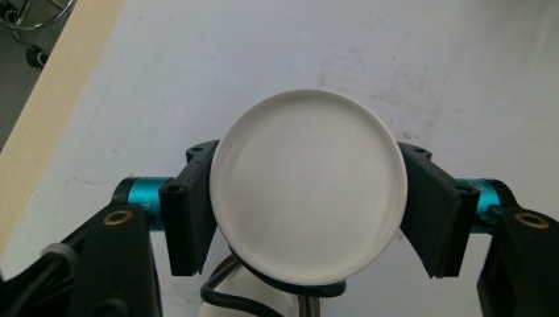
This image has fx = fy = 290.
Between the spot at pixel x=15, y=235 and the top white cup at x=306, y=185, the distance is 0.350 m.
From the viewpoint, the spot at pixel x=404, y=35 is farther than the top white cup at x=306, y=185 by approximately 0.210 m.
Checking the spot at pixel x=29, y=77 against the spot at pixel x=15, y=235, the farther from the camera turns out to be the spot at pixel x=29, y=77.
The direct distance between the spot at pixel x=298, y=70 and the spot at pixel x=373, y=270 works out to 0.211 m.
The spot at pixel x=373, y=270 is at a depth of 0.268 m.
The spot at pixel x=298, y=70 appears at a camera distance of 0.300 m.
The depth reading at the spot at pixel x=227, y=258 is 0.270 m.
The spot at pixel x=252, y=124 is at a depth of 0.092 m.
